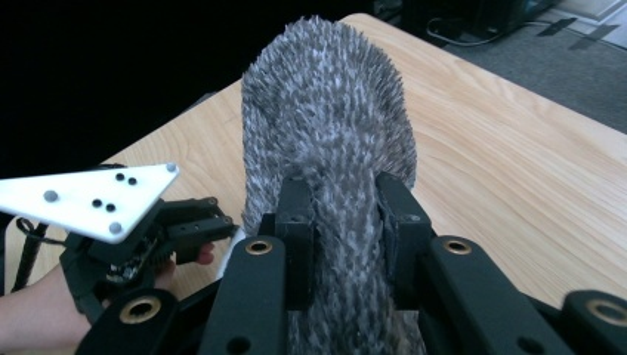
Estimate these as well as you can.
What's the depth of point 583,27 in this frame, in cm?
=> 128.6
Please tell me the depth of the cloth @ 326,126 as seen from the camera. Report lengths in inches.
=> 4.0
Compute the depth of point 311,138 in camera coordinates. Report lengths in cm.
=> 10.0
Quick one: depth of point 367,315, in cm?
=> 7.5
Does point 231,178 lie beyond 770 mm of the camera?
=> nope
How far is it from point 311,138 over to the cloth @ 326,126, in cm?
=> 0.6
